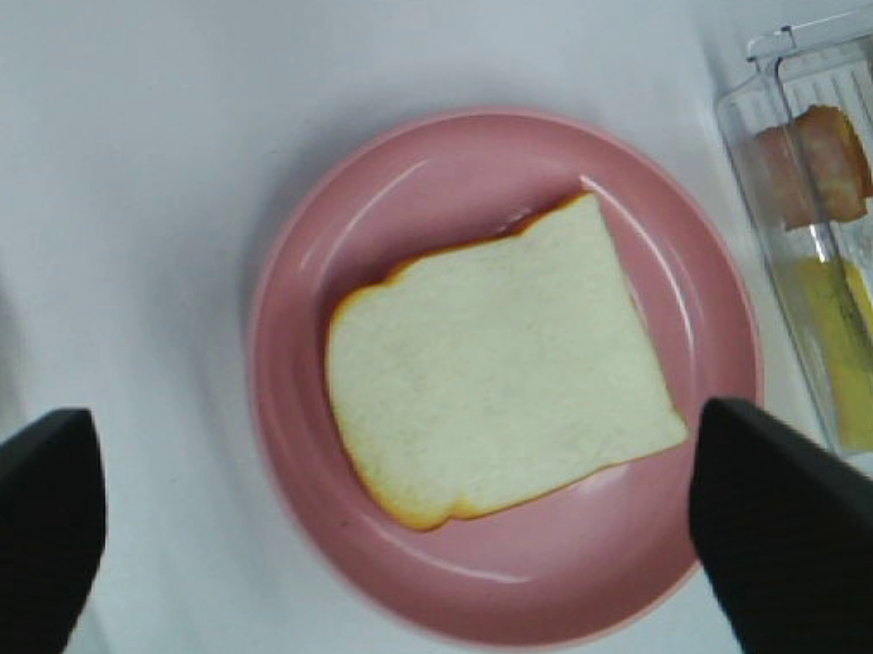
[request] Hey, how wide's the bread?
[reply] 13 centimeters.
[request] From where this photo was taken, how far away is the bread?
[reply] 33 centimeters.
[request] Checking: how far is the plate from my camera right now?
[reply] 34 centimeters.
